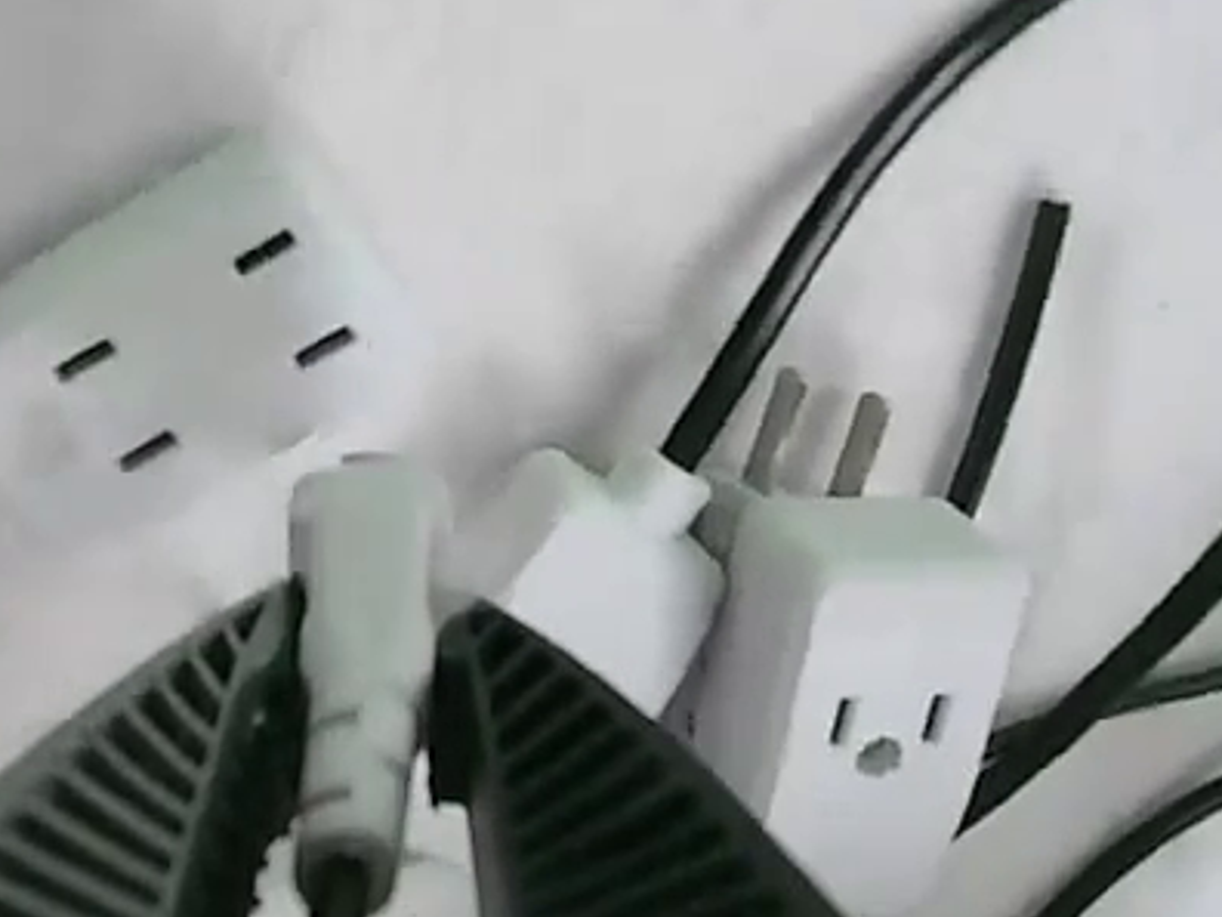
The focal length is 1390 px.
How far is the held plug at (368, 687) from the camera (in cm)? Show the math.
Real span ≈ 4.1 cm
Edge pixels: (368, 458), (368, 915)
Apparent span = 915 - 458 = 457 px
Depth = focal length × real span / apparent span = 1390 × 4.1 / 457 = 12.5 cm
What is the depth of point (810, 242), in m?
0.17
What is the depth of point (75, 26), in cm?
16.1
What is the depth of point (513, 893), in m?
0.10
